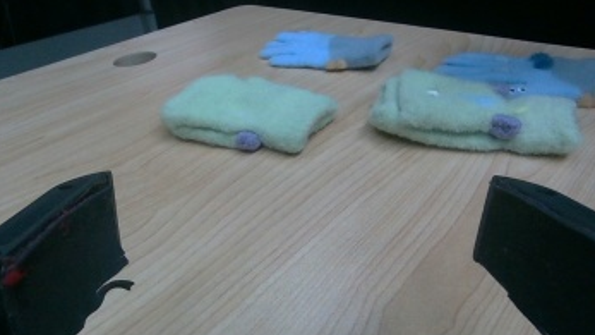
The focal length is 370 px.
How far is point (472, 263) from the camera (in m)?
0.157
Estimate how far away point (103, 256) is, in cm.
8.6
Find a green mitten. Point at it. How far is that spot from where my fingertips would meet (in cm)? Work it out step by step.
Where the fingertips would meet: pixel (293, 200), depth ~ 11.4 cm
Green mitten: pixel (230, 110), depth ~ 25.6 cm
Forward = object depth - fingertip depth = 25.6 - 11.4 = 14.2 cm
Right of the fingertips ~ -3.1 cm
Down from the fingertips ~ -5.2 cm
Straight-line distance = sqrt(forward**2 + right**2 + down**2) = sqrt(14.2**2 + (-3.1)**2 + (-5.2)**2) = 15.4 cm
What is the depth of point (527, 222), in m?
0.076
